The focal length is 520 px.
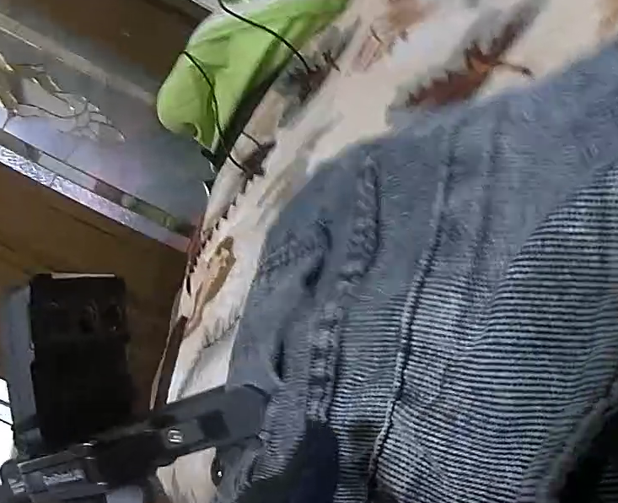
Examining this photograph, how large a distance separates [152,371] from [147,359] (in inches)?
1.09

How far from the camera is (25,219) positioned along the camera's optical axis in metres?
1.05

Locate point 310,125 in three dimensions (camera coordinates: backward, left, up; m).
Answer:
(-0.568, 0.003, 0.139)

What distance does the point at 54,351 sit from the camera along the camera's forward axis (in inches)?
9.18

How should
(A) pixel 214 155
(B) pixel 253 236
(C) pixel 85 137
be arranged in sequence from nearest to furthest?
(B) pixel 253 236 < (A) pixel 214 155 < (C) pixel 85 137

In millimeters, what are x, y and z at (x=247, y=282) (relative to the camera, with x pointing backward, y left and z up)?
(-490, 59, -28)

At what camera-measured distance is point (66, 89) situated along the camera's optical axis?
113.5 cm

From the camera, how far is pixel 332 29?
0.66 m

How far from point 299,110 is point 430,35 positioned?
29.6 cm

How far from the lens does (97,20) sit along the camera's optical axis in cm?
117.9

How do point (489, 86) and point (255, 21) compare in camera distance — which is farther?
point (255, 21)

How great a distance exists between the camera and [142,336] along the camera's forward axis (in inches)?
44.73

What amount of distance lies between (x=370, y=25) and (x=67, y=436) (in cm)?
51.7

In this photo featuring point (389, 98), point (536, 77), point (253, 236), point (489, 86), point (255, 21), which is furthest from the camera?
point (255, 21)

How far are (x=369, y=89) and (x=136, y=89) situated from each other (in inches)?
37.43

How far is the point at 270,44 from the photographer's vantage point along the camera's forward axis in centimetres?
66.7

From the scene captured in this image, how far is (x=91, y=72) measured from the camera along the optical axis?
1164mm

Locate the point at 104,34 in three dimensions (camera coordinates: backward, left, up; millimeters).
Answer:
(-1185, 561, 546)

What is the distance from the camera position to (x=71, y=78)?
114.3cm

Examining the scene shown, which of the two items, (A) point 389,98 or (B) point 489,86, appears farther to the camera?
(A) point 389,98

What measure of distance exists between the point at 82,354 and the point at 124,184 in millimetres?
1003

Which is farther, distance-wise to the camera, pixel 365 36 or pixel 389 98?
pixel 365 36

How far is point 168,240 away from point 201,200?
127 mm
